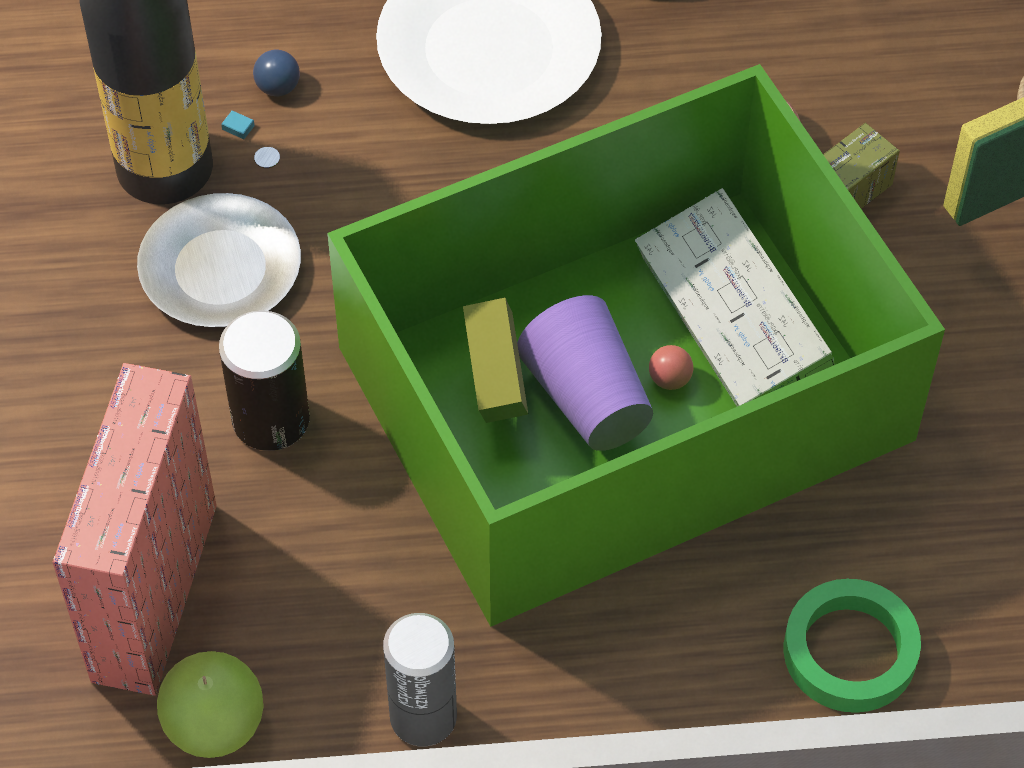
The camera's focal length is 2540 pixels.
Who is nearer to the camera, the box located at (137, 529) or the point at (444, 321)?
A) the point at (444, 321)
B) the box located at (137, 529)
B
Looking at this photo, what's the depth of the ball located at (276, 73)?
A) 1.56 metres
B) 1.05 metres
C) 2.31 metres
C
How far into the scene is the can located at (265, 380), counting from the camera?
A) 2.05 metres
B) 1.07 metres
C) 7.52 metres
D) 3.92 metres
A
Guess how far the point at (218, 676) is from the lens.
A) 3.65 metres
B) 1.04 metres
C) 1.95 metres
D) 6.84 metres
C
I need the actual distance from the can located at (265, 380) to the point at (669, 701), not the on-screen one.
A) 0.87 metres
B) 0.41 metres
B
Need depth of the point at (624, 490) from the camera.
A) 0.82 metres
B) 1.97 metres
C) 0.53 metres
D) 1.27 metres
B
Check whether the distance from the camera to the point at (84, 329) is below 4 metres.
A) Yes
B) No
A
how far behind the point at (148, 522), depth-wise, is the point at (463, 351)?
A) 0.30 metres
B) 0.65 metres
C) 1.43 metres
A
